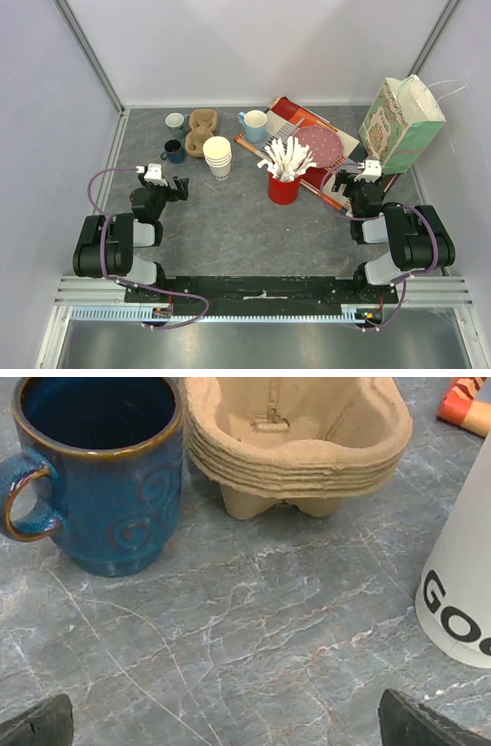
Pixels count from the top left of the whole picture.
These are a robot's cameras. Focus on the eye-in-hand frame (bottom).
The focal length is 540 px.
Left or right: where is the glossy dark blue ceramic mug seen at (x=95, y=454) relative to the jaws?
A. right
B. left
B
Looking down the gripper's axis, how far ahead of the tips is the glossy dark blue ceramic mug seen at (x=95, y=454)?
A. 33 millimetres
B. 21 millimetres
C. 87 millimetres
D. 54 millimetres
C
